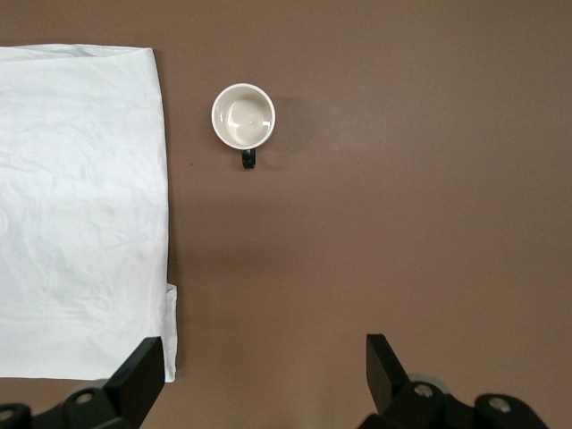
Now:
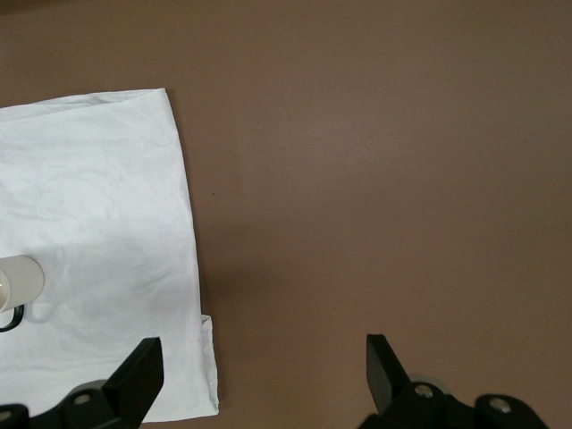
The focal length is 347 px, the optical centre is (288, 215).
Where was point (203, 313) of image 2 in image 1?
[169, 282]
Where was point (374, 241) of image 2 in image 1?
[348, 232]
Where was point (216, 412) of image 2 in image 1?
[172, 379]
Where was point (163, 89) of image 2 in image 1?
[150, 49]
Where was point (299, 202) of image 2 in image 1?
[277, 183]
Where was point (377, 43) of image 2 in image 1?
[377, 27]
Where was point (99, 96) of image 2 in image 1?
[84, 48]
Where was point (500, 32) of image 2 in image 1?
[507, 31]
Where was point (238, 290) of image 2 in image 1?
[206, 263]
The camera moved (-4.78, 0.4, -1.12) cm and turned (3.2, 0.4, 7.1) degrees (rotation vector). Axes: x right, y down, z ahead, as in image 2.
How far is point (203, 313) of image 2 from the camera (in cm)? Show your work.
In image 1: (169, 282)
Lens distortion: small
Corrected for the turn = (169, 282) rotated by (-3.2, -0.4, -7.1) degrees = (175, 317)
Parallax in x = 175 − 203 = -28 px
Pixels from centre = 175 − 288 = -113 px
Depth = (focal length × move right − pixels from centre × move ahead) / parallax = (347 × (-4.78) − (-113) × (-1.12)) / (-28) = (-1658.66 − 126.56) / (-28) = -1785.22 / (-28) = 63.8 cm
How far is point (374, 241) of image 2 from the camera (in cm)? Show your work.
In image 1: (348, 232)
Lens distortion: small
Corrected for the turn = (348, 232) rotated by (-3.2, -0.4, -7.1) degrees = (349, 244)
Parallax in x = 349 − 374 = -25 px
Pixels from centre = 349 − 288 = 61 px
Depth = (focal length × move right − pixels from centre × move ahead) / parallax = (347 × (-4.78) − 61 × (-1.12)) / (-25) = (-1658.66 − (-68.32)) / (-25) = -1590.34 / (-25) = 63.6 cm
